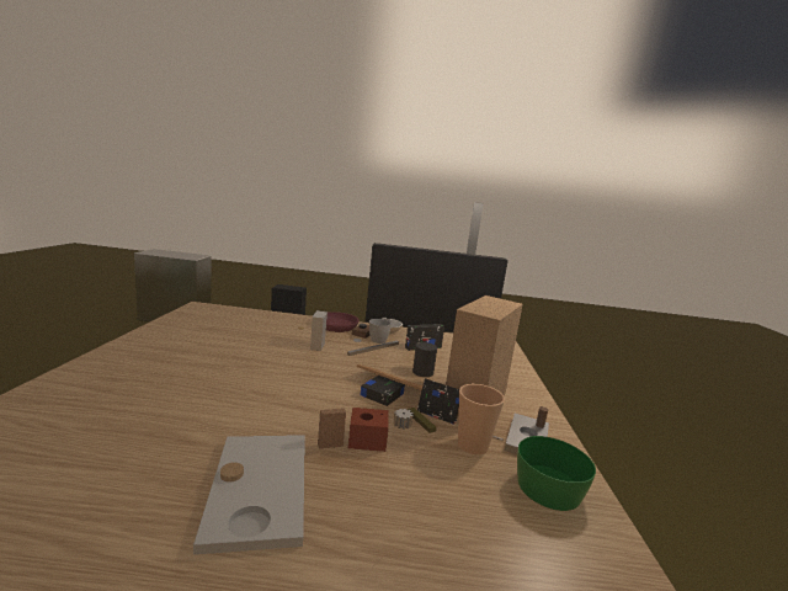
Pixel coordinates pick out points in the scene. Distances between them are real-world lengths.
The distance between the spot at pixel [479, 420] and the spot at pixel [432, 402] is 15.1 centimetres.
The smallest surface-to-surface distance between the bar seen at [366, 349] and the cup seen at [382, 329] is 1.5 centimetres.
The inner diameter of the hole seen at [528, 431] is 3.4 centimetres.
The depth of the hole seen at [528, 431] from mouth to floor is 1.0 centimetres.
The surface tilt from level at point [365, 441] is 90 deg.
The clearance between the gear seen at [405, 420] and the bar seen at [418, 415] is 1.3 centimetres.
